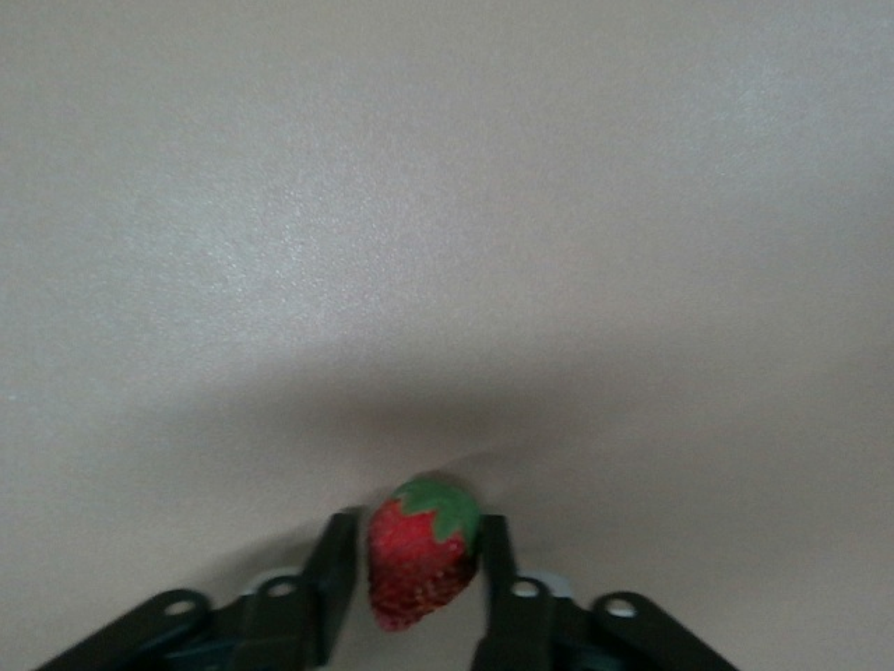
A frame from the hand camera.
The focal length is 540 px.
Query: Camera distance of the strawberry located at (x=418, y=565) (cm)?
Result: Roughly 13.5cm.
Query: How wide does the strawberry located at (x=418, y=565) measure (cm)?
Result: About 2.8cm across.
